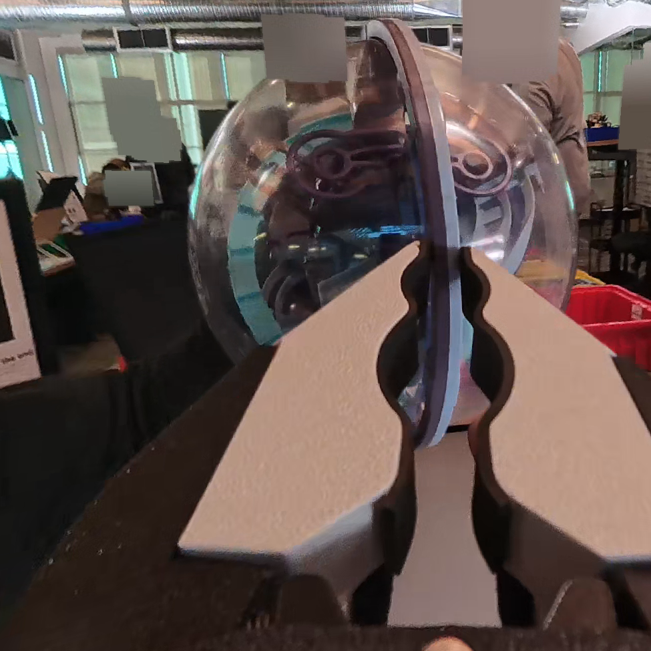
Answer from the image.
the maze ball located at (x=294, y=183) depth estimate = 16.3 cm
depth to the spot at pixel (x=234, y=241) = 17.4 cm
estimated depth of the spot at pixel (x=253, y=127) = 17.2 cm
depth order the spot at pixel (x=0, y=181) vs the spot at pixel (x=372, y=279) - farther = The spot at pixel (x=0, y=181)
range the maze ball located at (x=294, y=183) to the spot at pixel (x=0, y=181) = 79.4 cm
